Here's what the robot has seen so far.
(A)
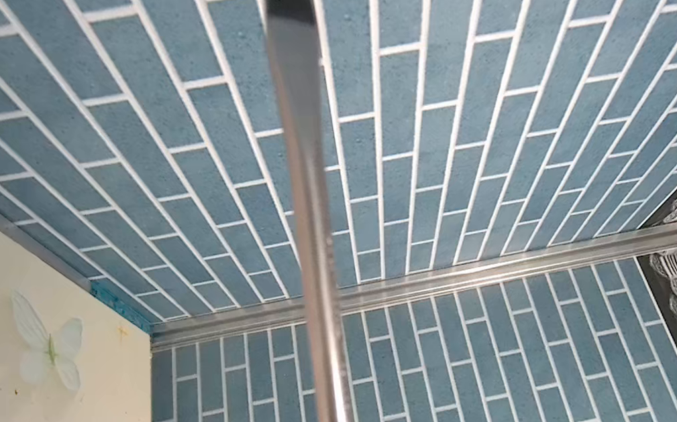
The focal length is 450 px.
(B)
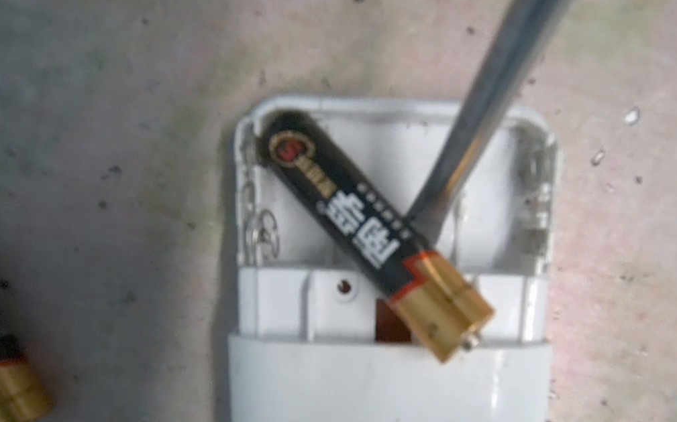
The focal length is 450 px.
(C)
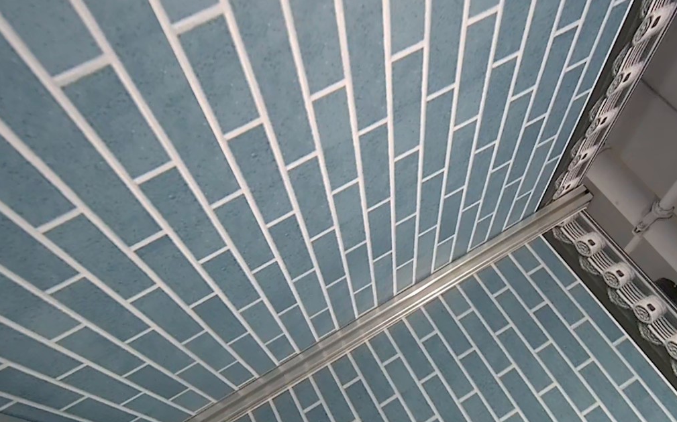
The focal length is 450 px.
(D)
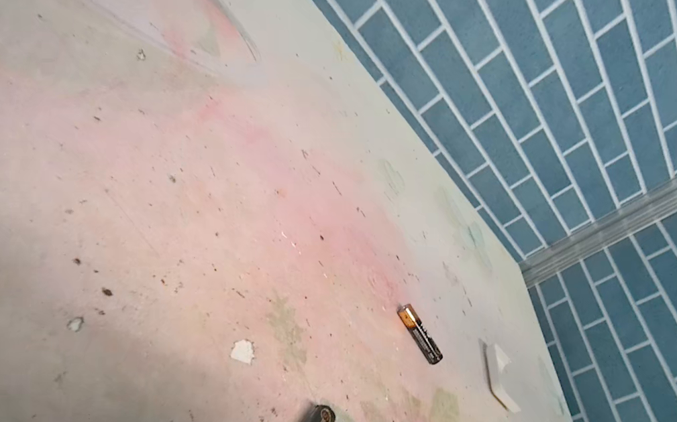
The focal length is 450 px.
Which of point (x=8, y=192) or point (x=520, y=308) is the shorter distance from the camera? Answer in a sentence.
Of point (x=8, y=192) and point (x=520, y=308), the lower depth value goes to point (x=8, y=192).
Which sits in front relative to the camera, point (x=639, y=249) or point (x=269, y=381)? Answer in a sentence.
In the depth comparison of point (x=639, y=249) and point (x=269, y=381), the closer one is point (x=269, y=381).
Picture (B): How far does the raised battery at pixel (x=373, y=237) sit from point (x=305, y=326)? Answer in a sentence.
The straight-line distance between point (x=305, y=326) and the raised battery at pixel (x=373, y=237) is 0.018 m.
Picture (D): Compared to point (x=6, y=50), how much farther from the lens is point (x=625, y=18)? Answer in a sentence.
The depth of point (x=625, y=18) exceeds that of point (x=6, y=50) by 0.370 m.
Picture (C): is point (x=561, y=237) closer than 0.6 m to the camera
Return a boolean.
False
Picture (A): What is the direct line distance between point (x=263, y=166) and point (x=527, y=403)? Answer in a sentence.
As the crow flies, point (x=263, y=166) to point (x=527, y=403) is 0.507 m.
